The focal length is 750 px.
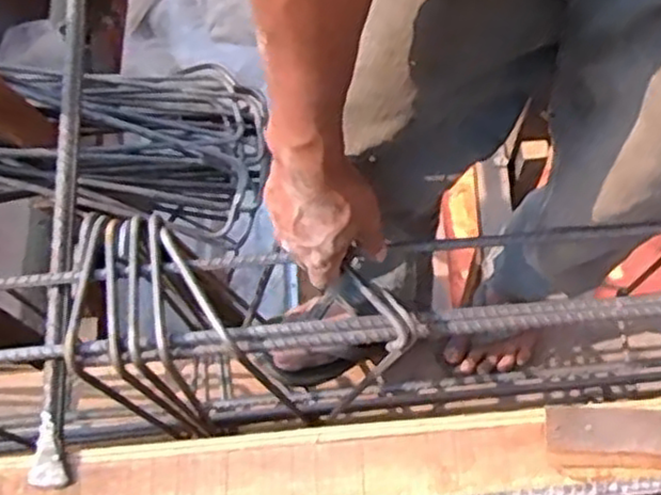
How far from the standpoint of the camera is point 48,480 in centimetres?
62.5

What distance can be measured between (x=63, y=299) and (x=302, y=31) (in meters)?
0.38

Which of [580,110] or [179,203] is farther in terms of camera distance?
[179,203]

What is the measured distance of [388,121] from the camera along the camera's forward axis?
570 millimetres

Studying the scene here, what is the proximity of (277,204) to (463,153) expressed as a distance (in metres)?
0.17

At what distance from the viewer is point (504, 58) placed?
1.882 feet

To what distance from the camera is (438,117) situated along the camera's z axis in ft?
1.92

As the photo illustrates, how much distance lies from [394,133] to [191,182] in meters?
0.43

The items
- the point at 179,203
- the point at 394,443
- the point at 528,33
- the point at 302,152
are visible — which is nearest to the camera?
the point at 302,152

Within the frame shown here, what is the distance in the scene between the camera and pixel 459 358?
3.317ft

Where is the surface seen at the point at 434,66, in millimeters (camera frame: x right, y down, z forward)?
(77, -132, 546)

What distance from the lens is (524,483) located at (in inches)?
23.36

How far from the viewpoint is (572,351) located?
102.5 centimetres

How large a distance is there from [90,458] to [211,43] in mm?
2008

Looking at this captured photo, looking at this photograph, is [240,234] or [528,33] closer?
[528,33]

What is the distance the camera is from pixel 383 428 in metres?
0.63

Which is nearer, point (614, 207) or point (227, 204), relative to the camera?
point (614, 207)

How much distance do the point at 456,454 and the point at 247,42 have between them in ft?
6.62

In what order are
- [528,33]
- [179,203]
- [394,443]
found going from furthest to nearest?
[179,203] > [394,443] > [528,33]

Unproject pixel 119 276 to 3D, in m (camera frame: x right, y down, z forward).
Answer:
(-0.182, 0.026, 0.673)

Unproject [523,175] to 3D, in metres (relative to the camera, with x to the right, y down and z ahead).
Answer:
(0.303, -0.112, 1.141)

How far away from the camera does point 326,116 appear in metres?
0.48

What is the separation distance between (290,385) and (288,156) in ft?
1.52
